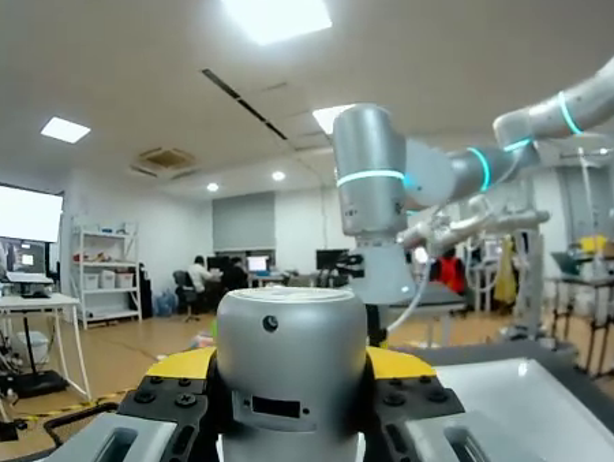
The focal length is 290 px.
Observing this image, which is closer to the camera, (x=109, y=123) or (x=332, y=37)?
(x=332, y=37)

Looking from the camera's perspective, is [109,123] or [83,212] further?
[83,212]

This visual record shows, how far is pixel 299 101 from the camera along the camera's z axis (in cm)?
284.7

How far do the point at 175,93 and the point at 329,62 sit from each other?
1512 millimetres

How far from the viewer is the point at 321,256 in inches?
191.48

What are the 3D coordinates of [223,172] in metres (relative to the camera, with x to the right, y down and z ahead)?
(-1.412, -0.978, 4.673)

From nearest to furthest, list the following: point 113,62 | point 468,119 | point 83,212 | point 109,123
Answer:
1. point 113,62
2. point 109,123
3. point 468,119
4. point 83,212

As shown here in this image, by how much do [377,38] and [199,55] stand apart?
1445mm

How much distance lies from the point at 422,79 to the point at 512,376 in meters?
2.796

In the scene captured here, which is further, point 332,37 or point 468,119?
point 468,119

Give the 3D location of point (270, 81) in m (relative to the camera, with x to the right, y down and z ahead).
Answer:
(-0.330, -1.405, 2.448)

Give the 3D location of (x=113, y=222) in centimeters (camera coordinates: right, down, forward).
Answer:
(-334.7, -14.1, 422.5)

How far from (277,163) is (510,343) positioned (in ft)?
14.043

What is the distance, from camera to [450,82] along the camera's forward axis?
2396 millimetres

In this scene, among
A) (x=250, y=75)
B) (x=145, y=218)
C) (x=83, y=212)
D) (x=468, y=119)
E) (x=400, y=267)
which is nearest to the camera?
(x=400, y=267)

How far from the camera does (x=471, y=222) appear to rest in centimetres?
131.2

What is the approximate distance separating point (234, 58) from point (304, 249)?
12.938 ft

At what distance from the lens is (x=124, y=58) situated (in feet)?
5.646

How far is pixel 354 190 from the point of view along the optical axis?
38.6cm

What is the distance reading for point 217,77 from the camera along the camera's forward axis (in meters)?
2.280

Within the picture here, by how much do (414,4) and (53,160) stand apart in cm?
517.7

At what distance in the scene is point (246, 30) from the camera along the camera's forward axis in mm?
1744

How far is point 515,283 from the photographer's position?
345.0 cm
